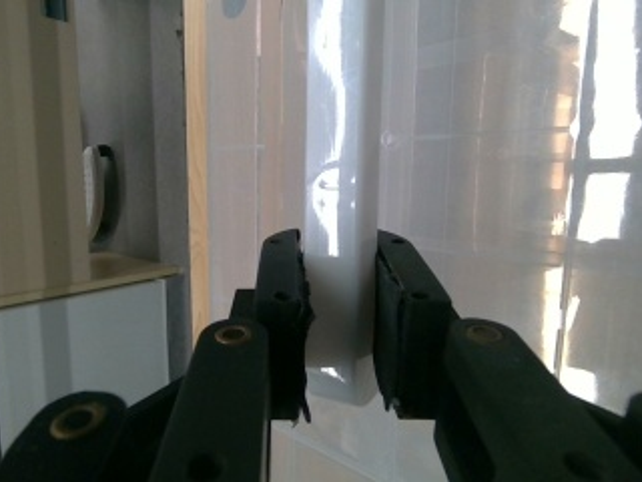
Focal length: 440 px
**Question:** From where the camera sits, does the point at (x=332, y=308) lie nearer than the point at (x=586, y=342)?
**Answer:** yes

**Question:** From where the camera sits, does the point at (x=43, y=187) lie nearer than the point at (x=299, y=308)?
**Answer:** no

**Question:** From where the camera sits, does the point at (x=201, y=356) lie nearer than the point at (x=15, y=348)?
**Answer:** yes

